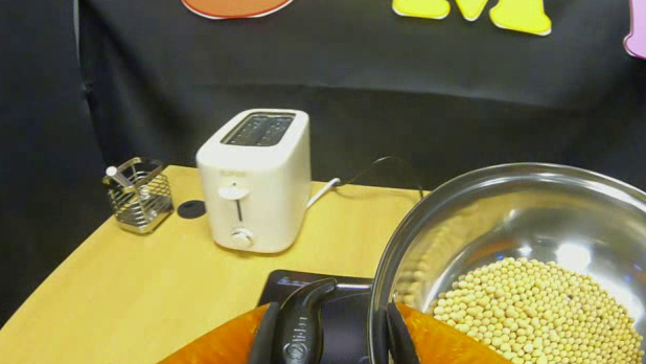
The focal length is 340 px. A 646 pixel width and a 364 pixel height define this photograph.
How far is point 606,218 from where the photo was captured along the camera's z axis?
0.192m

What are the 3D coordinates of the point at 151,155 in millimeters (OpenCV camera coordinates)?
(-413, -67, 725)

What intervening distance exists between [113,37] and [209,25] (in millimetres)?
246

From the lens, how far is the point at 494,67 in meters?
0.565

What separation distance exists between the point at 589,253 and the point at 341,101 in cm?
54.2

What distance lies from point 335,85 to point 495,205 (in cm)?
49.2

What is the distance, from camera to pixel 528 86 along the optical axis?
1.839 feet

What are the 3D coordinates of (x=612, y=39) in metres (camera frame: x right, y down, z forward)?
(0.616, -0.338, 0.448)

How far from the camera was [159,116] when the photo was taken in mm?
676

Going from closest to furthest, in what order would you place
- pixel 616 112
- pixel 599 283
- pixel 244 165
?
pixel 599 283
pixel 244 165
pixel 616 112

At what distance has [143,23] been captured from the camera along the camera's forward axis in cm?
56.5

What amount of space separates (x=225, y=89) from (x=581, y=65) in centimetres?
75.6

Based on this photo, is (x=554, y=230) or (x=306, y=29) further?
(x=306, y=29)

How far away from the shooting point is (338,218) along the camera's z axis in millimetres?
528

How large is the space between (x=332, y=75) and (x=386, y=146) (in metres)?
0.198

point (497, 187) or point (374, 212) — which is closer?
point (497, 187)

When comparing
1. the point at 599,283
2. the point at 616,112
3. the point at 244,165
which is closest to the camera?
the point at 599,283

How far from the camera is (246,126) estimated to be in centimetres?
47.4

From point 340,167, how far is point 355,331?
18.37 inches

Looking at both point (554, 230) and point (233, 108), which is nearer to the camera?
point (554, 230)

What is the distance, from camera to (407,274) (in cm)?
17.5

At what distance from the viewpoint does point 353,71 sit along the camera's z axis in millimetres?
617

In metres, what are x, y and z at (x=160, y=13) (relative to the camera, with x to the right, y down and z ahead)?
(-0.348, -0.392, 0.556)
